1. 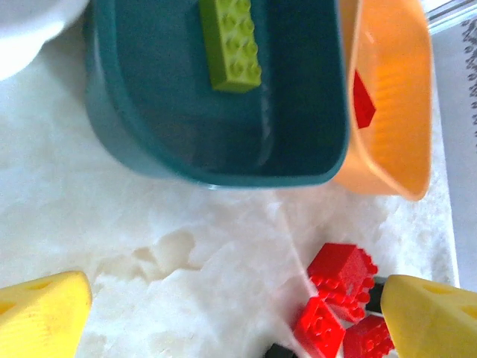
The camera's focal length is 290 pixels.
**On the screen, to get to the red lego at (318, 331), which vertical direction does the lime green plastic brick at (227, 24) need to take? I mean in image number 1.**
down

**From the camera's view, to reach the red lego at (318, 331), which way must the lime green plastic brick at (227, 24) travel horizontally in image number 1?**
right

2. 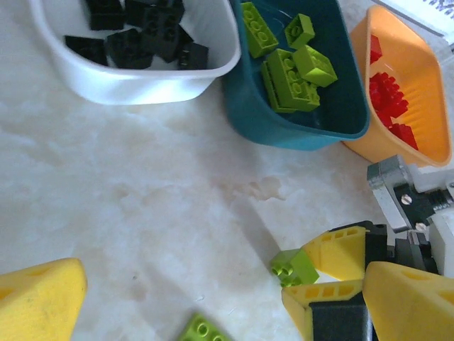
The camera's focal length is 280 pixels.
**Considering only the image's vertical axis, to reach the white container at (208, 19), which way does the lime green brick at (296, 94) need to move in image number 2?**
up

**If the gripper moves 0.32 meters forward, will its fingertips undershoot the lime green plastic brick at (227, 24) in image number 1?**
no

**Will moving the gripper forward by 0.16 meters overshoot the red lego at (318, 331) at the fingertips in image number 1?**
yes

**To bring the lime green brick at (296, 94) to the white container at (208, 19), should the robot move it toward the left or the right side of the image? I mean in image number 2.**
left

